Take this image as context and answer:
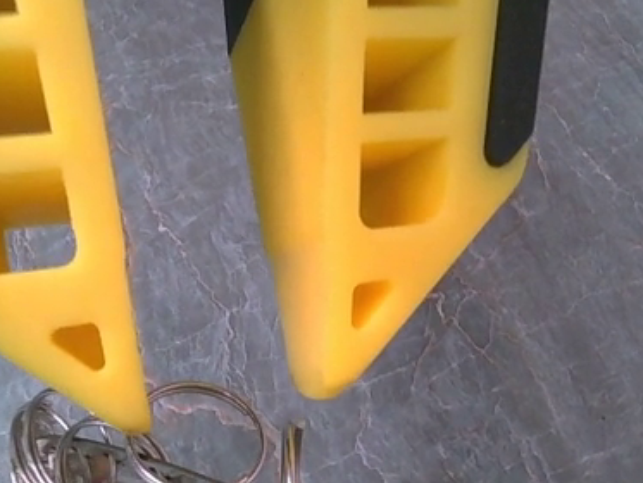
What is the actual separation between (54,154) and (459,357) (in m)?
0.236

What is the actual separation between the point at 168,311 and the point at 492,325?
136mm

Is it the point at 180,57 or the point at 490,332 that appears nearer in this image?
the point at 490,332

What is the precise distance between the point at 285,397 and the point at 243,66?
17.1 cm

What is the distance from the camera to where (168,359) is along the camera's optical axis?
260 mm

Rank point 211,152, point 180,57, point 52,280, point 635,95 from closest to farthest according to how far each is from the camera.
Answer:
1. point 52,280
2. point 211,152
3. point 180,57
4. point 635,95

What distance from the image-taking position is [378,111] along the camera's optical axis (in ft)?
0.298

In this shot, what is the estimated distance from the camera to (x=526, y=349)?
0.285 meters

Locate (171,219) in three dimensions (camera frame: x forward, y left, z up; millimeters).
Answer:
(294, 66, 9)

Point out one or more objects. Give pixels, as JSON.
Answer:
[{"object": "keyring", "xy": [285, 480]}]

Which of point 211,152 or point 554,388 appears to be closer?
point 554,388

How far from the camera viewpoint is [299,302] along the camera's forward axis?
0.090 m

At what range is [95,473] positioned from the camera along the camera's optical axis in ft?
0.730

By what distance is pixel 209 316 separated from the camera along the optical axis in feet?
0.894

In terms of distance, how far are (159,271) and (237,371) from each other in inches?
2.16

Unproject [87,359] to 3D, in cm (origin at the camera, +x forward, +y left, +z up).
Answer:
(7.3, 2.6, -1.3)

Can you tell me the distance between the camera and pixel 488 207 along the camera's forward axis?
0.275ft

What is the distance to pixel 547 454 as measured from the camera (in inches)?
10.30
